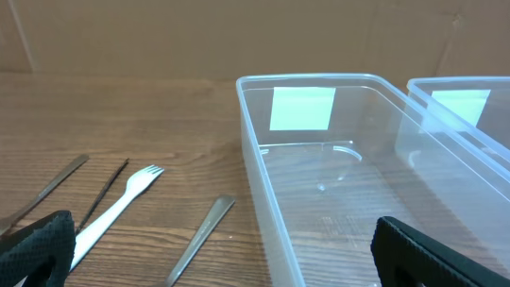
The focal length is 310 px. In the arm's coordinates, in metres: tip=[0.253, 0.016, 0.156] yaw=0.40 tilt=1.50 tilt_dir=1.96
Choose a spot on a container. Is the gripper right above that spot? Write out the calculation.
Container: at (349, 165)
Going straight down, the gripper lands: below the image
Offset right in the image: about 0.163 m
Offset up in the image: about 0.240 m
Image right, in the arm's axes = (cos(yaw), sin(yaw)) = (cos(0.40), sin(0.40)) = (0.921, 0.389)
Image up, in the arm's axes = (-sin(yaw), cos(yaw)) = (-0.389, 0.921)
Move = offset right * image right + offset up * image up = 0.163 * (0.921, 0.389) + 0.240 * (-0.389, 0.921) = (0.057, 0.284) m
Target = tip + move = (0.253, 0.016) + (0.057, 0.284) = (0.310, 0.300) m
Distance to move = sqrt(0.057^2 + 0.284^2) = 0.290 m
Lined up (within 0.02 m)? 0.290 >= 0.02, so no
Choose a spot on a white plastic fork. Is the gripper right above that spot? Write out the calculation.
White plastic fork: at (142, 178)
Going straight down, the gripper lands: below the image
Offset right in the image: about -0.091 m
Offset up in the image: about 0.203 m
Image right, in the arm's axes = (cos(yaw), sin(yaw)) = (cos(0.40), sin(0.40)) = (0.921, 0.389)
Image up, in the arm's axes = (-sin(yaw), cos(yaw)) = (-0.389, 0.921)
Move = offset right * image right + offset up * image up = -0.091 * (0.921, 0.389) + 0.203 * (-0.389, 0.921) = (-0.163, 0.152) m
Target = tip + move = (0.253, 0.016) + (-0.163, 0.152) = (0.090, 0.168) m
Distance to move = sqrt((-0.163)^2 + 0.152^2) = 0.223 m
Lined up (within 0.02 m)? 0.223 >= 0.02, so no
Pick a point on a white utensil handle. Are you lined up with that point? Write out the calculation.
White utensil handle: at (91, 234)
Going straight down, the gripper lands: below the image
Offset right in the image: about -0.122 m
Offset up in the image: about 0.128 m
Image right, in the arm's axes = (cos(yaw), sin(yaw)) = (cos(0.40), sin(0.40)) = (0.921, 0.389)
Image up, in the arm's axes = (-sin(yaw), cos(yaw)) = (-0.389, 0.921)
Move = offset right * image right + offset up * image up = -0.122 * (0.921, 0.389) + 0.128 * (-0.389, 0.921) = (-0.162, 0.070) m
Target = tip + move = (0.253, 0.016) + (-0.162, 0.070) = (0.091, 0.086) m
Distance to move = sqrt((-0.162)^2 + 0.070^2) = 0.176 m
Lined up (within 0.02 m)? 0.176 >= 0.02, so no
